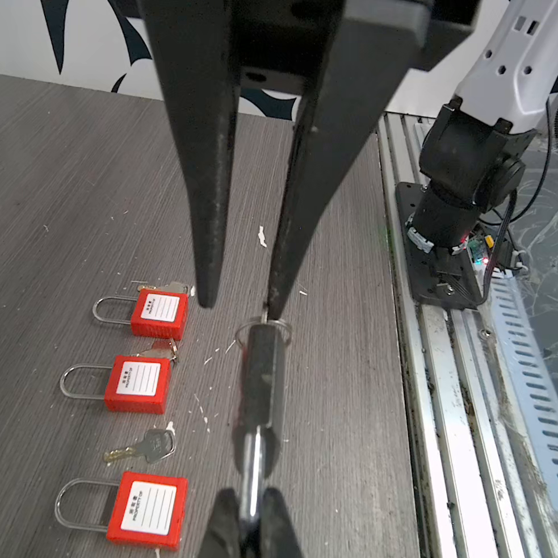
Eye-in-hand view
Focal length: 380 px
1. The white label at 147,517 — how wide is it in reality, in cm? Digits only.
3.0
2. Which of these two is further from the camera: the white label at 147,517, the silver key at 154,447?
silver key
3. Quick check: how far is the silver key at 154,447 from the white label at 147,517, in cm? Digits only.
5.4
